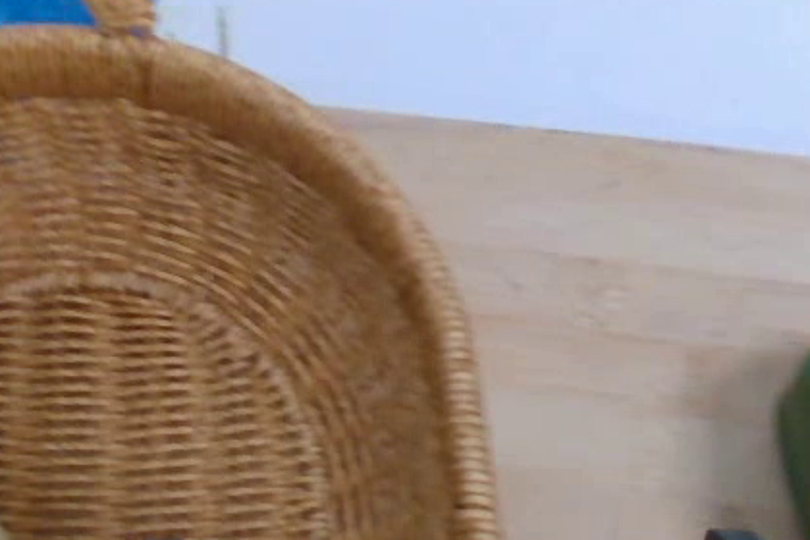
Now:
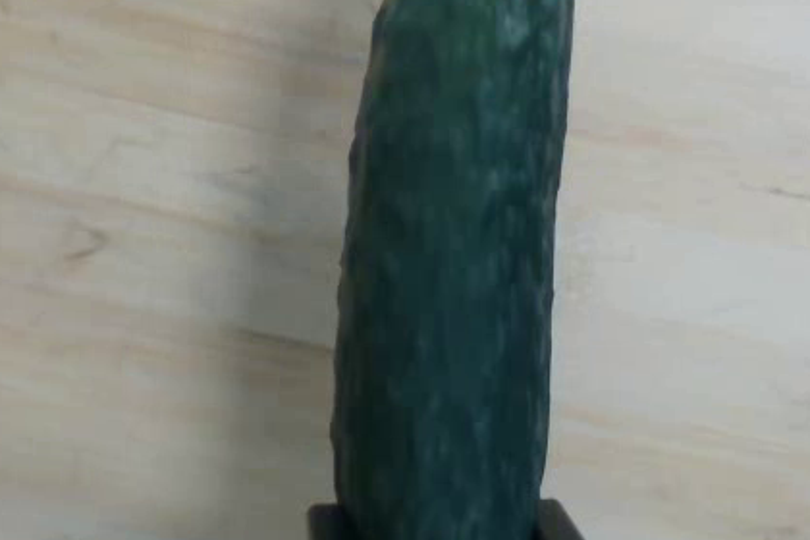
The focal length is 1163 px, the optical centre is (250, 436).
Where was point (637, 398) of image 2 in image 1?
out of view
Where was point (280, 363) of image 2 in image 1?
out of view
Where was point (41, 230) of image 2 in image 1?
out of view
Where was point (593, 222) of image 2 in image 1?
out of view
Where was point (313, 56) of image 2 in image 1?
out of view
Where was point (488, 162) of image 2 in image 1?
out of view
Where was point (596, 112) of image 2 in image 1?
out of view
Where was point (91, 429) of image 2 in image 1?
out of view
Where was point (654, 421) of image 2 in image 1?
out of view
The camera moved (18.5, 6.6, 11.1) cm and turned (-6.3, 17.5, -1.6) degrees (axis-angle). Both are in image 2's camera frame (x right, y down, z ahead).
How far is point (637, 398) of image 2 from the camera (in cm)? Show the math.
Match in image 1: out of view, so can't triangulate
Estimated depth ≈ 26.3 cm
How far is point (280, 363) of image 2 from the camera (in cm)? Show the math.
Match in image 1: out of view, so can't triangulate
Estimated depth ≈ 25.1 cm
